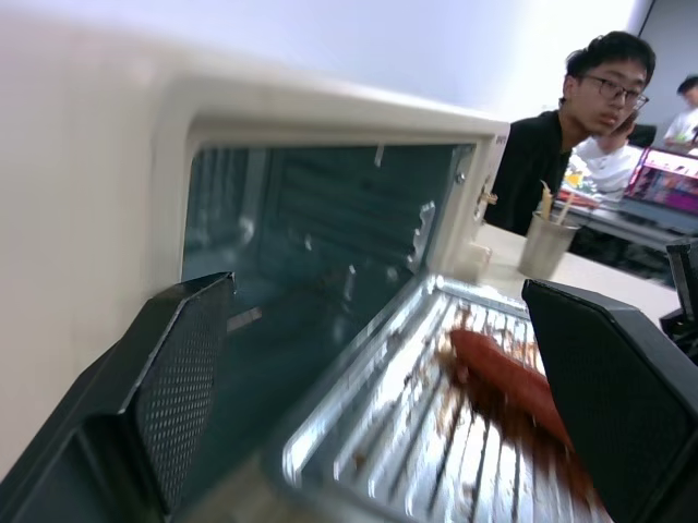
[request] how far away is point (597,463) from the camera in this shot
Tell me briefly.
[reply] Roughly 7.2 cm from the viewpoint.
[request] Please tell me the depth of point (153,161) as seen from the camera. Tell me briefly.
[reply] Point (153,161) sits about 9.0 cm away.
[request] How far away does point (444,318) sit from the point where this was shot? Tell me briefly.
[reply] Point (444,318) sits about 33.3 cm away.
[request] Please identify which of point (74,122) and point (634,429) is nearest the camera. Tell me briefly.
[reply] It looks like point (634,429) is nearer.
